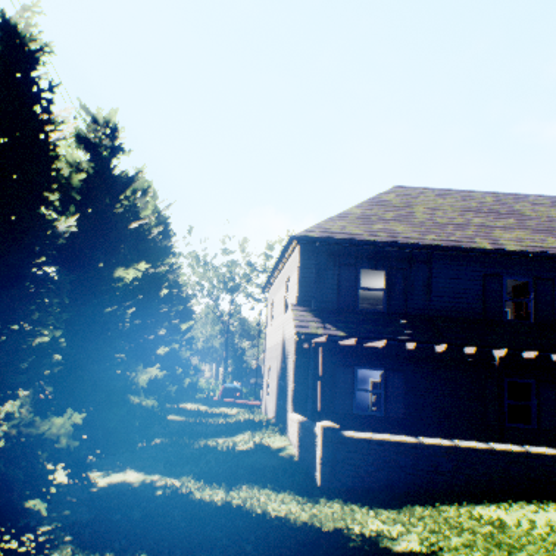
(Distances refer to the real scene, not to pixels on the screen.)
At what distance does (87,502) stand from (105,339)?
405cm

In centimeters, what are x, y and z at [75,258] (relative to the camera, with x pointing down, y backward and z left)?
(-50, -1161, 529)

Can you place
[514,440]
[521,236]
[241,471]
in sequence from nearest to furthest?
1. [241,471]
2. [514,440]
3. [521,236]

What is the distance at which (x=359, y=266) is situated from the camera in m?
17.3

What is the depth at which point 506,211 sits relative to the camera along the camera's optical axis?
21.9 metres

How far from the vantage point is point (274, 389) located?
20.9 meters

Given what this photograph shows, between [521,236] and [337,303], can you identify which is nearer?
[337,303]

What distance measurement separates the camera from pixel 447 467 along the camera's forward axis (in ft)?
37.0

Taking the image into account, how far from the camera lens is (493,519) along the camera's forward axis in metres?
9.42

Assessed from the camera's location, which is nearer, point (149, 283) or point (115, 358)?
point (115, 358)

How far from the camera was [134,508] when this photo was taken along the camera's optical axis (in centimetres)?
1020

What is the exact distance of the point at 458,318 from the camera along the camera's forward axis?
17346mm

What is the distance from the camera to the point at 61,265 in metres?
11.8

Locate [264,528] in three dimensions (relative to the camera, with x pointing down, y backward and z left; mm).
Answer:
(4822, -8856, 306)

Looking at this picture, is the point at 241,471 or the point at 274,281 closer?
the point at 241,471

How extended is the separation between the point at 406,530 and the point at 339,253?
1005 cm

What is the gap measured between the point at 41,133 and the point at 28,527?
6.01m

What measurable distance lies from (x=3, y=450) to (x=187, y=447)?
1030 centimetres

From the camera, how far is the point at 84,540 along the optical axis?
8.21m

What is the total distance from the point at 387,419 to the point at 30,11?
15.0m

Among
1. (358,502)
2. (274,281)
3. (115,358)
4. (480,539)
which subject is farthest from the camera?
(274,281)

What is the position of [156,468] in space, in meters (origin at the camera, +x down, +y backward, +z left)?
(5.85, -13.71, 3.74)

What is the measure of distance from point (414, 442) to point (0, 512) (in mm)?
8760
